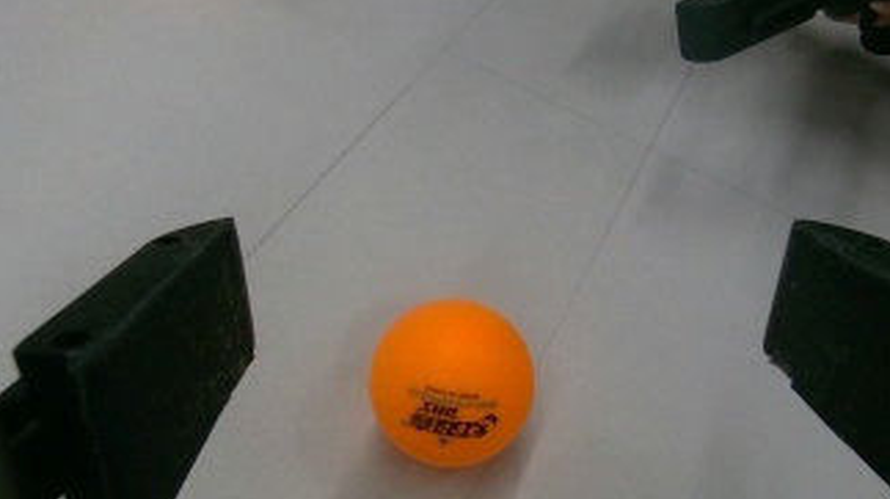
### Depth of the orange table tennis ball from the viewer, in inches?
roughly 5 inches

